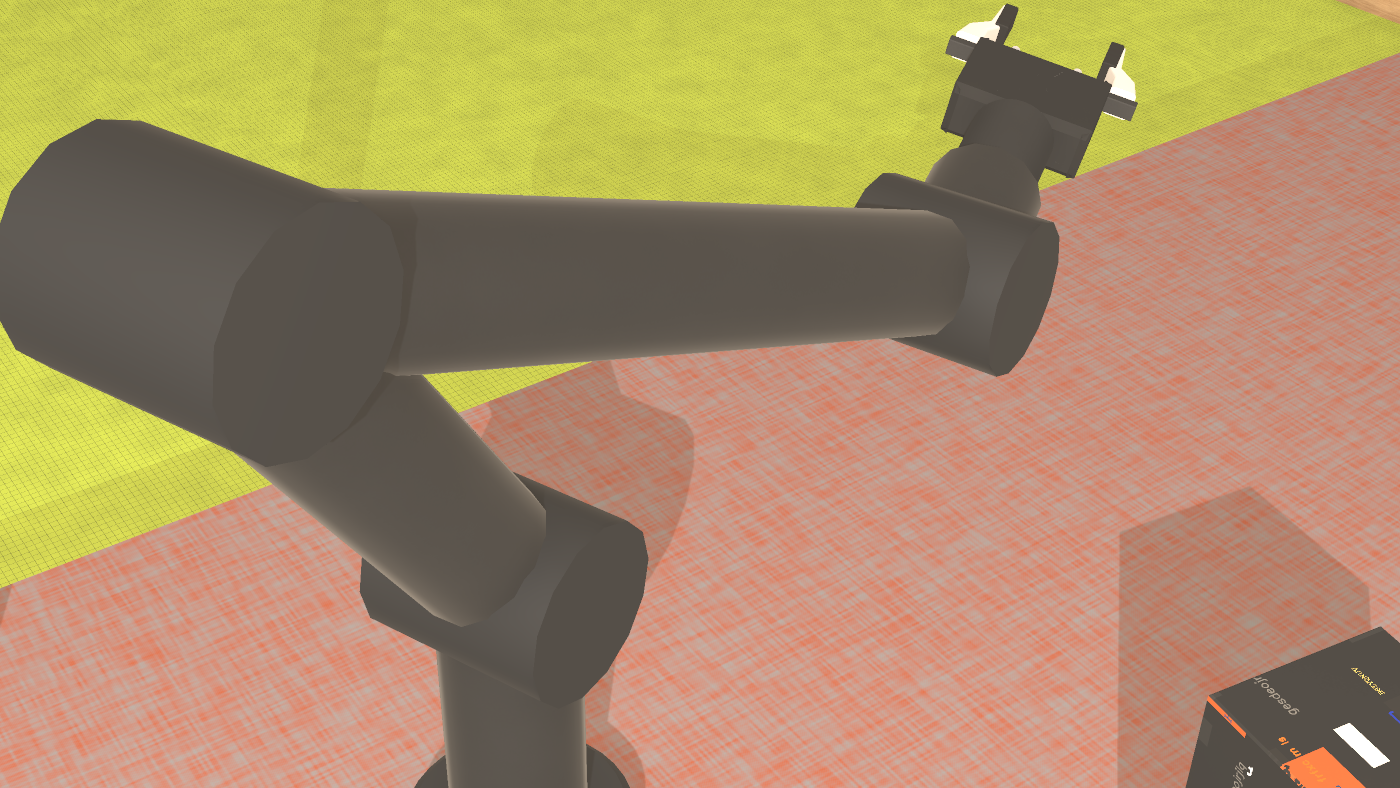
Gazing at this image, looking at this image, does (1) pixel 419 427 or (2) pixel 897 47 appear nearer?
(1) pixel 419 427

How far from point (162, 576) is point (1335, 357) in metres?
0.669

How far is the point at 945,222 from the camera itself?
2.666 feet

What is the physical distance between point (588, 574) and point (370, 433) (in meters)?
0.144

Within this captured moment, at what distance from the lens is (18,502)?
2309 millimetres

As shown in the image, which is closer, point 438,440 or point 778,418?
point 438,440

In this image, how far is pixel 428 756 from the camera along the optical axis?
839 mm

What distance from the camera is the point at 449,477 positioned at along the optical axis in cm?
58.6

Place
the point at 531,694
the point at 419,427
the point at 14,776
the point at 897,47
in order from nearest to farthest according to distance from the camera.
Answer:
the point at 419,427 < the point at 531,694 < the point at 14,776 < the point at 897,47

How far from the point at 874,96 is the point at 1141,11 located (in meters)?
0.634

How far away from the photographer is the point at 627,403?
3.460 feet

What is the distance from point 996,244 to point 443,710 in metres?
0.304

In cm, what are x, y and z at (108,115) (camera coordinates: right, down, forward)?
(-97.6, -46.0, 311.5)

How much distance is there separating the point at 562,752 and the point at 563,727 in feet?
0.041

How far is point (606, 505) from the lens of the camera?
982mm

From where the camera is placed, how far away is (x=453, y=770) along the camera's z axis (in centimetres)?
73.4

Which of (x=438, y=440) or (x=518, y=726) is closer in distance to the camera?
(x=438, y=440)

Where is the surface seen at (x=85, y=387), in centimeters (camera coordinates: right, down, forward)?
(-81.5, -0.9, 250.3)

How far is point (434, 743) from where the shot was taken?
0.846 metres

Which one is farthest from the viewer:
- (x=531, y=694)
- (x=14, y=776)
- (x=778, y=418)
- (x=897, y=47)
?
(x=897, y=47)

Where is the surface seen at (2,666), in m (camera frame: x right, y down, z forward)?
(-0.325, 0.127, 0.880)

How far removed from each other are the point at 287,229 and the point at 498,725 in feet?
0.959

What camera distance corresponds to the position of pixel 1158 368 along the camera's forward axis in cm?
109.1
